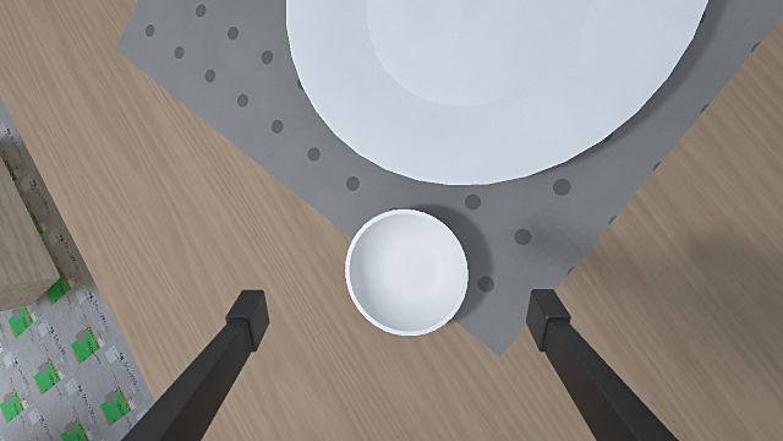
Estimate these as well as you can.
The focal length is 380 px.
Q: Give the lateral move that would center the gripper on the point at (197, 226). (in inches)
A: left: 7
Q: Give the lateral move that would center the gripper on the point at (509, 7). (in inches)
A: right: 3
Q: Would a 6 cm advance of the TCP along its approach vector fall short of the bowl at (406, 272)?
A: yes
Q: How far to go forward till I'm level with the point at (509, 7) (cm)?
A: 17
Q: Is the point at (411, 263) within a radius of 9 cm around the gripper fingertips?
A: no
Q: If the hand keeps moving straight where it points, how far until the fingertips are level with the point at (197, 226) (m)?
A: 0.18
